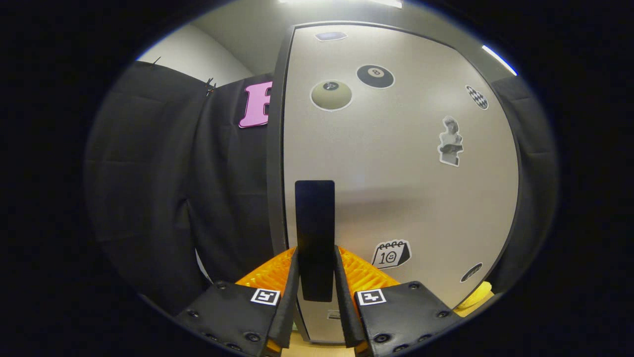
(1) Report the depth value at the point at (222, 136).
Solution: 69.8 centimetres.
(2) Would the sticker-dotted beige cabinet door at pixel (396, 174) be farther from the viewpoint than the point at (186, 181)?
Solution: Nope.
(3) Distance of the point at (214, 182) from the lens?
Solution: 70.2 centimetres.
